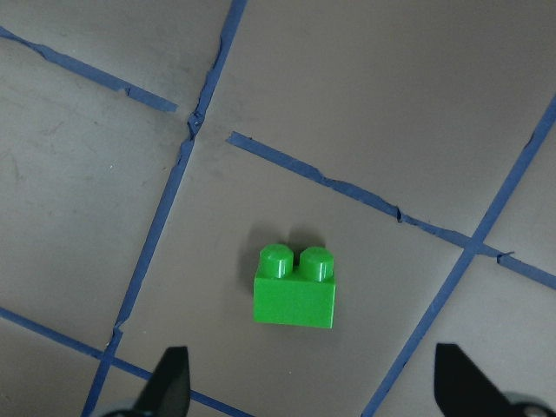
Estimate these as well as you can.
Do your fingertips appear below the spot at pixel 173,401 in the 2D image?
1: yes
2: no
2: no
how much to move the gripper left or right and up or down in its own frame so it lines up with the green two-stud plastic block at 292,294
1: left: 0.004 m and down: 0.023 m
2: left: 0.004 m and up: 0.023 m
1: left: 0.004 m and down: 0.023 m
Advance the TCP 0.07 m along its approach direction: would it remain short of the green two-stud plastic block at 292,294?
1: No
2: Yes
2: Yes
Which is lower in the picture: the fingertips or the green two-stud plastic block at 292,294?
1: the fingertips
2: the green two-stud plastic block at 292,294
1: the fingertips
